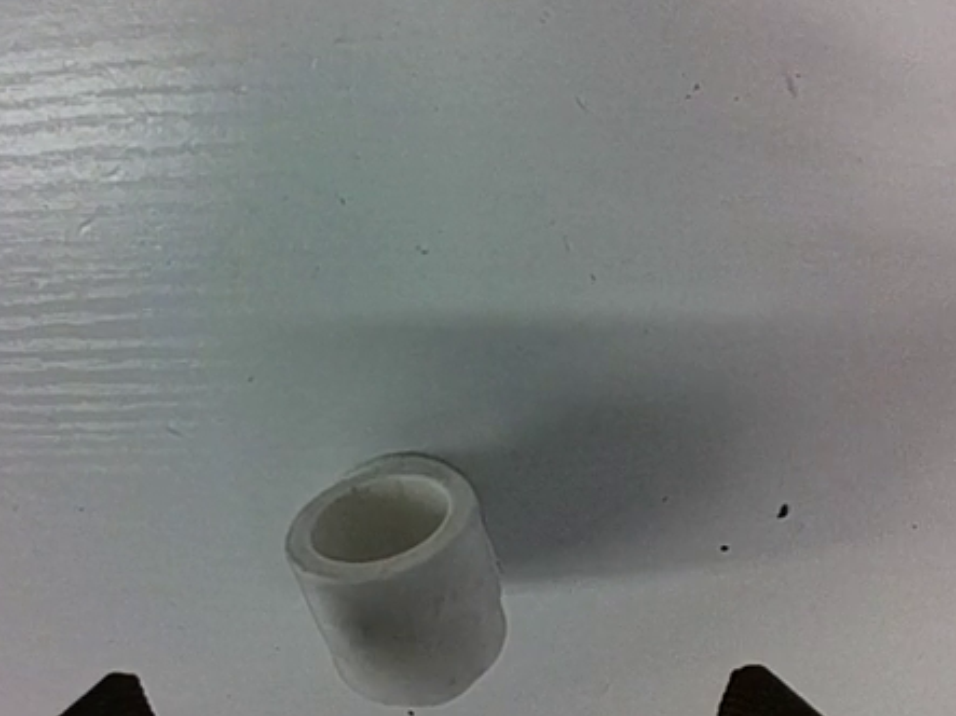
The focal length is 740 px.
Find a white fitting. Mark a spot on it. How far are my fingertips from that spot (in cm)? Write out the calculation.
Where the fingertips would meet: pixel (453, 711), depth ≈ 9.4 cm
White fitting: pixel (354, 538), depth ≈ 12.8 cm
Ahead = object depth - fingertip depth = 12.8 - 9.4 = 3.4 cm
Right of the fingertips ≈ -1.7 cm
Down from the fingertips ≈ -1.6 cm
Straight-line distance = √(ahead² + right² + down²) = √(3.4² + (-1.7)² + (-1.6)²) = 4.1 cm
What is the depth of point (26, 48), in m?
0.125
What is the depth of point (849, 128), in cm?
15.2
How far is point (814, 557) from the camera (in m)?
0.197
